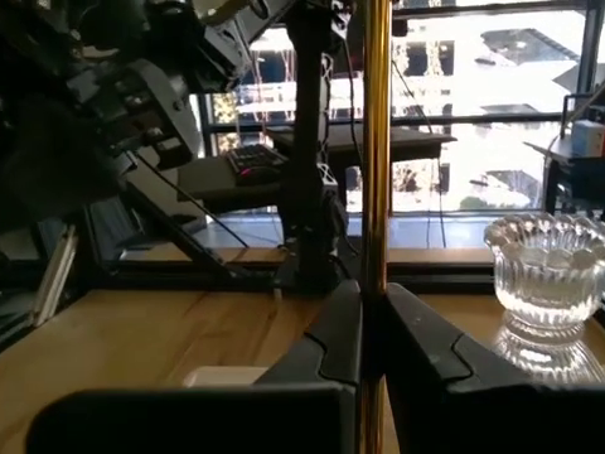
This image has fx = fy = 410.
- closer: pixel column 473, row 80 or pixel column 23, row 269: pixel column 23, row 269
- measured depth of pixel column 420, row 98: 11 feet
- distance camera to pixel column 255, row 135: 11 feet
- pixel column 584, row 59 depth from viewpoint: 10 feet
